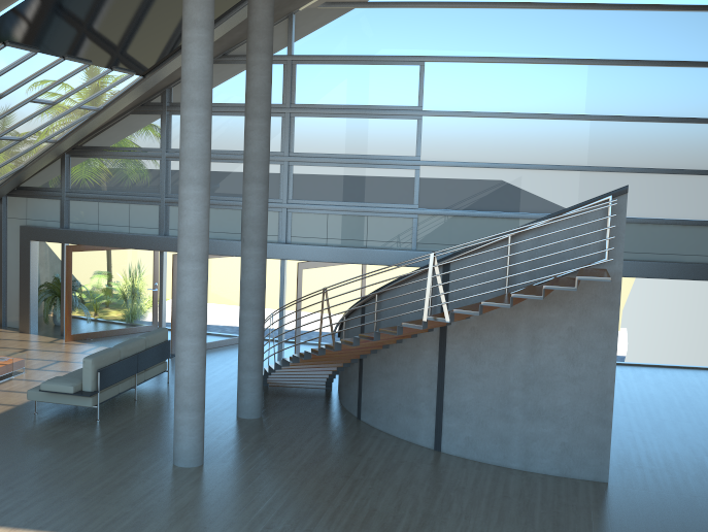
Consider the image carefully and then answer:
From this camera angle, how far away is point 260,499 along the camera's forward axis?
1025 centimetres

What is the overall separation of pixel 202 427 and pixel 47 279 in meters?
11.6

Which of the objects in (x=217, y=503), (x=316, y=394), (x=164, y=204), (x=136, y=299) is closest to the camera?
(x=217, y=503)

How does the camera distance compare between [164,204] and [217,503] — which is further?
[164,204]

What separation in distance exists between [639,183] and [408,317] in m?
6.15

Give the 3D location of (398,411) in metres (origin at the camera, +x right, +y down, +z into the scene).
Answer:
(0.61, 2.03, 12.83)

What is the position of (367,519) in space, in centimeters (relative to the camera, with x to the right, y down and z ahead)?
(14, 271, 985)

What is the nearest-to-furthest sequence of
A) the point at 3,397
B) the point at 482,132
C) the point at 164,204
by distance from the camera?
the point at 3,397 < the point at 482,132 < the point at 164,204

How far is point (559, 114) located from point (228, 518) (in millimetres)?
9843

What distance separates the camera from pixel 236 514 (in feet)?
32.0

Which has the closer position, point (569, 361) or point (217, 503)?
point (217, 503)

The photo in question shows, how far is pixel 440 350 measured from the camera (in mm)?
12208

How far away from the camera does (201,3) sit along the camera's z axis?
10591mm

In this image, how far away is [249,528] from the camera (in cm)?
943

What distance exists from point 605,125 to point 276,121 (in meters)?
5.92

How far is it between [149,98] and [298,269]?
4579 millimetres

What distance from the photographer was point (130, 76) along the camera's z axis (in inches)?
617

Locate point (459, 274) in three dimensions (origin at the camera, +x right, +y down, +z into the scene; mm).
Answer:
(1360, 113, 11961)

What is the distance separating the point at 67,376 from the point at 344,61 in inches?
298

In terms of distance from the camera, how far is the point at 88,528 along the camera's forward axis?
30.2 ft

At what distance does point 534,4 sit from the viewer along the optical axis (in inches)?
635

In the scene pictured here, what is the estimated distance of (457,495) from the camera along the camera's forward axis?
10714 millimetres

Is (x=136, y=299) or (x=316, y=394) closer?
(x=316, y=394)
